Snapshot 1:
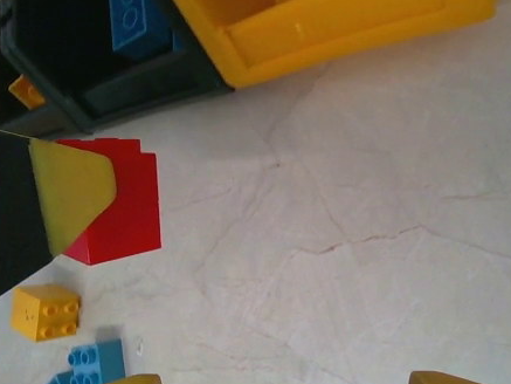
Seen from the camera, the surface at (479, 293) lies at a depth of eighteen centimetres.
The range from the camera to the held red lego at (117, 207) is seventeen centimetres.
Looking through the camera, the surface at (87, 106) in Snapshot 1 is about twenty-eight centimetres away.
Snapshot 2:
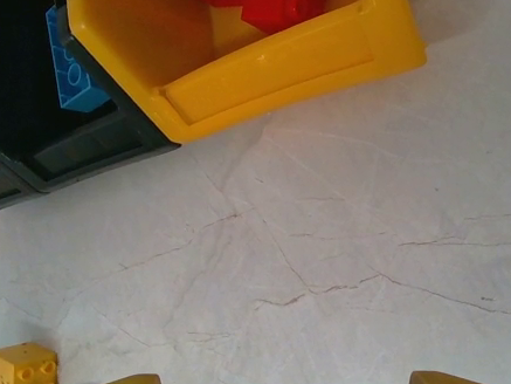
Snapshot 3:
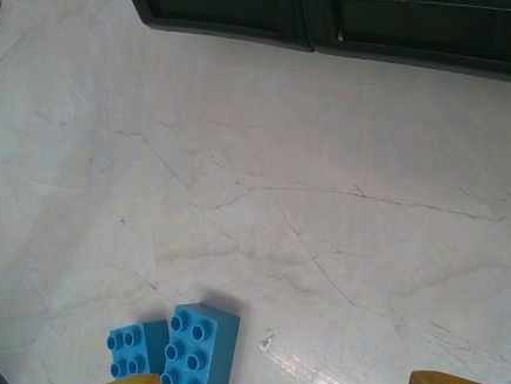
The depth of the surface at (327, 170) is twenty-three centimetres.
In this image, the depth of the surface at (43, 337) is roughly thirty-six centimetres.
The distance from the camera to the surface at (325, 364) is twenty-one centimetres.
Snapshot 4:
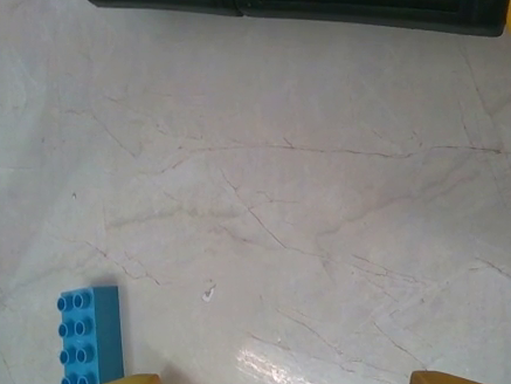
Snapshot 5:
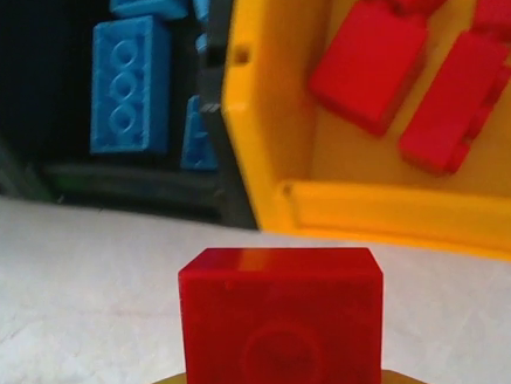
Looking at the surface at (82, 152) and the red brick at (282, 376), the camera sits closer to the red brick at (282, 376).
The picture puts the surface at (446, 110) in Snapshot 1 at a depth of twenty centimetres.
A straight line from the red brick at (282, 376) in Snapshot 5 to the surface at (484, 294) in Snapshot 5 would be fifteen centimetres long.
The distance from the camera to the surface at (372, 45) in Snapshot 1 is nineteen centimetres.
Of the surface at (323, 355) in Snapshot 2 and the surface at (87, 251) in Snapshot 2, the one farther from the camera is the surface at (87, 251) in Snapshot 2.
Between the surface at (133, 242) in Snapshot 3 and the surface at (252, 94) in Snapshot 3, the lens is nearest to the surface at (252, 94) in Snapshot 3.
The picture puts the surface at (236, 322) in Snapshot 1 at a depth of twenty-six centimetres.
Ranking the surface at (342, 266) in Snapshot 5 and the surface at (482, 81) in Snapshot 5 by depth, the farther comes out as the surface at (482, 81) in Snapshot 5.
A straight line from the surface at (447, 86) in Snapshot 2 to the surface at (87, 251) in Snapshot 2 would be twenty-five centimetres long.
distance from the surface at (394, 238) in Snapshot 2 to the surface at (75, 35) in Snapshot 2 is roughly fifteen centimetres
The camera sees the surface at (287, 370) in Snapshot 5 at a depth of seven centimetres.
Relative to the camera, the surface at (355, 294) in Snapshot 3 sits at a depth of twenty-one centimetres.
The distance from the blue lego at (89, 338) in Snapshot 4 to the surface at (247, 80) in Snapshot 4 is eighteen centimetres.
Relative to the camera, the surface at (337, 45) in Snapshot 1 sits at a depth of nineteen centimetres.
